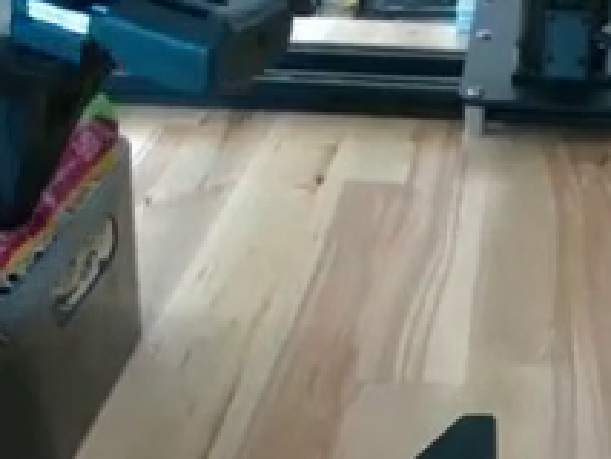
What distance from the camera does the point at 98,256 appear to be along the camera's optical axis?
35.5cm

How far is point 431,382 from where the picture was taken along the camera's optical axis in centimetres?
36.7

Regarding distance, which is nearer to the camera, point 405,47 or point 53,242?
point 53,242

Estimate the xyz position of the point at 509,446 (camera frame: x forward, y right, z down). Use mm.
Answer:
(331, 74, 79)

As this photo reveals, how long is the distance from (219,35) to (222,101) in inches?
14.38

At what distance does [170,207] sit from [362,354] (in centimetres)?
16.4

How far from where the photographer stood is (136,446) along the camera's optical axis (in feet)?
1.15

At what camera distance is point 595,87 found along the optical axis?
559 mm

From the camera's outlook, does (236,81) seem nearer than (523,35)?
Yes

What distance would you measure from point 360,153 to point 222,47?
30.2 cm

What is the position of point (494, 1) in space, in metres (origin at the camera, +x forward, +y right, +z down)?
(0.690, 0.141, -0.169)

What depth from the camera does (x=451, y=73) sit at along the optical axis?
0.62 metres

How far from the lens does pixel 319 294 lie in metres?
0.43

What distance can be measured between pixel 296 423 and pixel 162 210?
188 mm

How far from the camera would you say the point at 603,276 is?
0.42 meters

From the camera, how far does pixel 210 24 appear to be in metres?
0.27

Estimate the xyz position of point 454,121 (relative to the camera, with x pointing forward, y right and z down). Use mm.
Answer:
(587, 95, -68)

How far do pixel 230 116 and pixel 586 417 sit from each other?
0.34 meters

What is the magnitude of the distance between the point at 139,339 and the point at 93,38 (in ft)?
0.53

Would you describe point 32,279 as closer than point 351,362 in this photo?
Yes

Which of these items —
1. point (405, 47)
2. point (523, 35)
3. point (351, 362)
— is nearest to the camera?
point (351, 362)

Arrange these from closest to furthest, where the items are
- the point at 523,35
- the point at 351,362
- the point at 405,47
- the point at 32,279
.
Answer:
the point at 32,279
the point at 351,362
the point at 523,35
the point at 405,47

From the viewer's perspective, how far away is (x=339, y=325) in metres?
0.41
